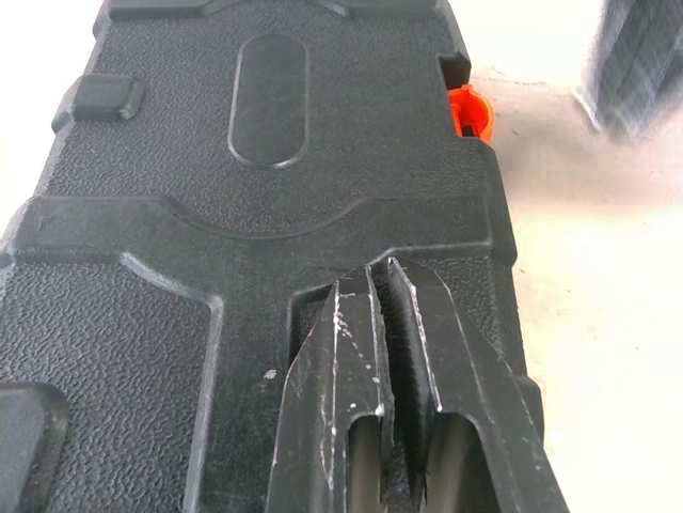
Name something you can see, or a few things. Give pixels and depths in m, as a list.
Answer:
- textured lid [266, 160]: 0.127 m

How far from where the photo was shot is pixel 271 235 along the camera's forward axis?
4.37 inches

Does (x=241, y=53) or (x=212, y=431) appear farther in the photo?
(x=241, y=53)

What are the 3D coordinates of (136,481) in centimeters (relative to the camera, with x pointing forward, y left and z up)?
(7.9, 3.9, -4.3)

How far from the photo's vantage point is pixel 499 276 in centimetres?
11.2

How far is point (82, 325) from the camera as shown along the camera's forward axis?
9.6 centimetres

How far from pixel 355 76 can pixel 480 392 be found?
120mm

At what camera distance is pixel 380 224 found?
11.3 centimetres

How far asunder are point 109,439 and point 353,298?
0.184 feet

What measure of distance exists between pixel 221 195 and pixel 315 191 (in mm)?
26

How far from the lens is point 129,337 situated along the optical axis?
94 millimetres

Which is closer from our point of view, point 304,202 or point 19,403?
point 19,403

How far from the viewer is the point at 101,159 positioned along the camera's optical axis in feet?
0.438

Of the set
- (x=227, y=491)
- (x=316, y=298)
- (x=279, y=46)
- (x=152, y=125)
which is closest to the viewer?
(x=227, y=491)

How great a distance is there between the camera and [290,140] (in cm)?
13.2

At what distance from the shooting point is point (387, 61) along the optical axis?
143 mm

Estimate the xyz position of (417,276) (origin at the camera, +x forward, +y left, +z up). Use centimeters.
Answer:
(8.8, -1.6, -0.4)

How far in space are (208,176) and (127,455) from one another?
7.3 centimetres
